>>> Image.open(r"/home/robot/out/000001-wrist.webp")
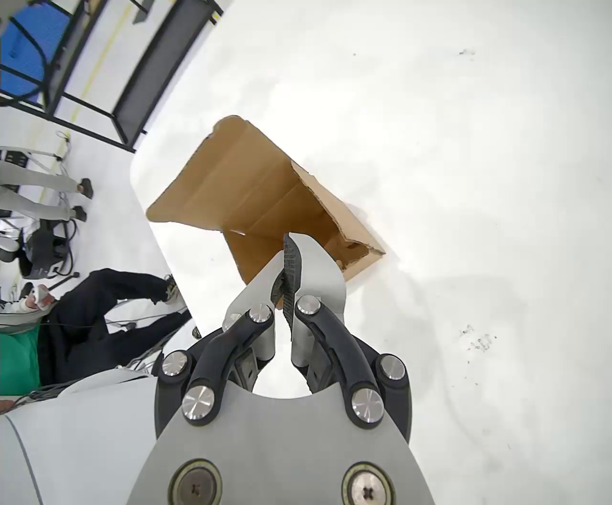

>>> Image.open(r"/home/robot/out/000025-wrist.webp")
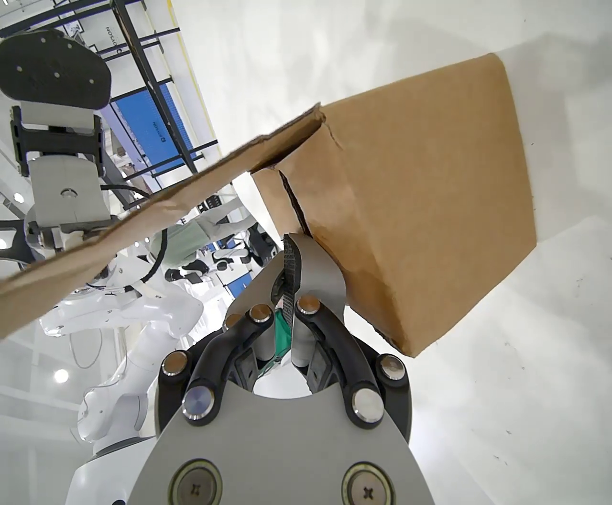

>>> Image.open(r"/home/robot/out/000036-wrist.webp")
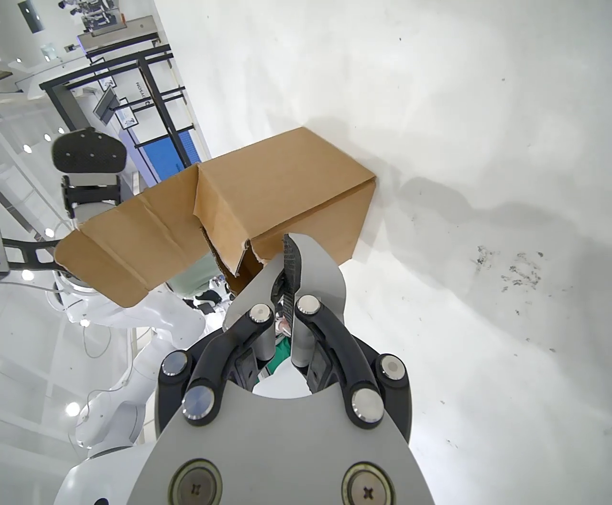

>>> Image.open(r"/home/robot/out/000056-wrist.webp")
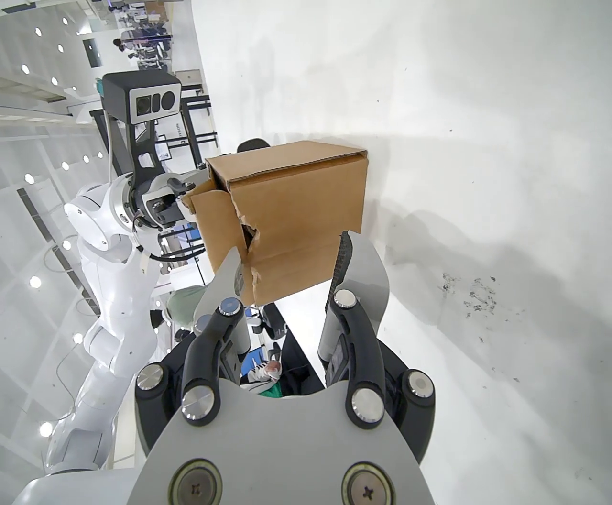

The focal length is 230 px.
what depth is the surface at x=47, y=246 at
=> approximately 393.4 centimeters
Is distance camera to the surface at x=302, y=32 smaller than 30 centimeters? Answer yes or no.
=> yes
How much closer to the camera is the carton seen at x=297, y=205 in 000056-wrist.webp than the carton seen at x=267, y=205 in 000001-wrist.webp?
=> 7.4 centimeters
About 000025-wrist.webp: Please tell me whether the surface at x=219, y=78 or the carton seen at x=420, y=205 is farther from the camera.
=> the surface at x=219, y=78
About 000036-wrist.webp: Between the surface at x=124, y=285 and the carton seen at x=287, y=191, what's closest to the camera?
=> the carton seen at x=287, y=191
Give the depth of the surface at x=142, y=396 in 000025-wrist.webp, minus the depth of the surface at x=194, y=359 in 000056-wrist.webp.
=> 45.3 centimeters
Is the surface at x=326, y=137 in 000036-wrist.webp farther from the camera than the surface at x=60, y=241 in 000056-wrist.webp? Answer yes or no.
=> no
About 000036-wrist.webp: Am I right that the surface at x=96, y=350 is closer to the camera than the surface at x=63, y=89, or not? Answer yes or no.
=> no
